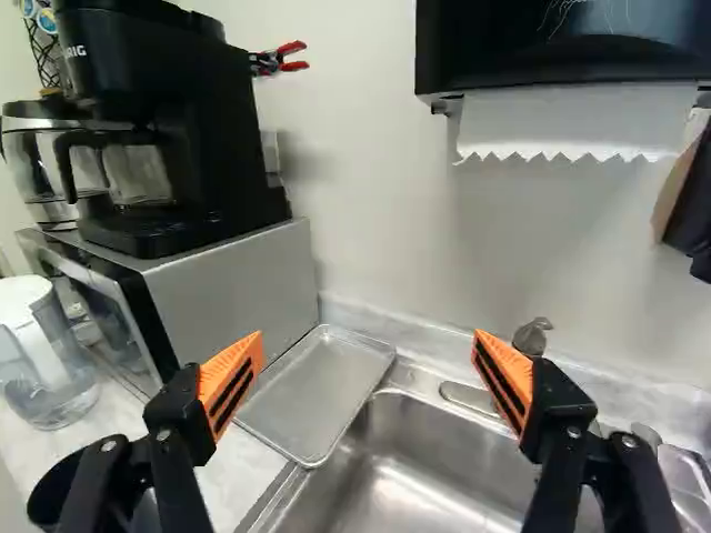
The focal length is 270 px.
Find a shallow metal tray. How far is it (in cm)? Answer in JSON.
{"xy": [323, 389], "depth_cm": 57.1}
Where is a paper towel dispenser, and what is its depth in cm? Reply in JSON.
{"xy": [556, 49], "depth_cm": 21.8}
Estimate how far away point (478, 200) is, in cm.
49.5
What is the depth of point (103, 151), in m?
0.433
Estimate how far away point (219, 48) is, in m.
0.396
